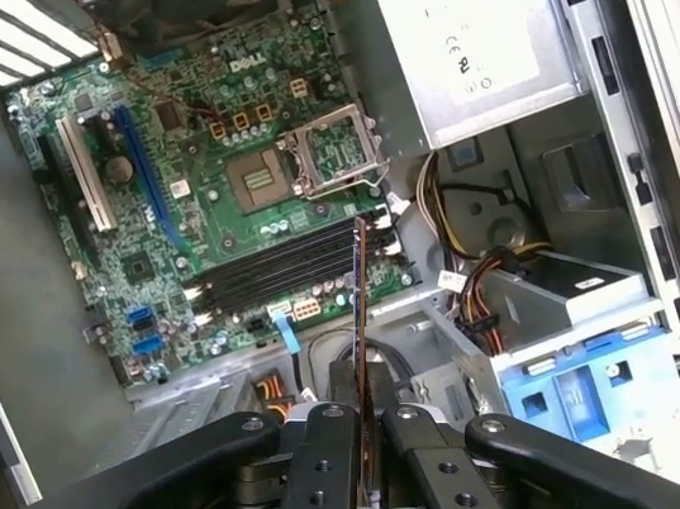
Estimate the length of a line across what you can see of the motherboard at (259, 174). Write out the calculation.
Actual span ≈ 24.7 cm
Edges: (63, 243), (374, 135)
Apparent span = √((374 − 63)² + (243 − 135)²) = 329 px
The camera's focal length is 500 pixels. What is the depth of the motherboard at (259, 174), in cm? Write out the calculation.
Depth = focal length × actual span / apparent span = 500 × 24.7 / 329 = 37.5 cm
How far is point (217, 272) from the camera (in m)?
0.377
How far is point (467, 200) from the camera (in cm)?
39.0
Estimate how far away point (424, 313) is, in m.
0.396
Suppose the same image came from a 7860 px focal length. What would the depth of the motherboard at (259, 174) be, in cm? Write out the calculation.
Depth = focal length × actual span / apparent span = 7860 × 24.7 / 329 = 590.1 cm
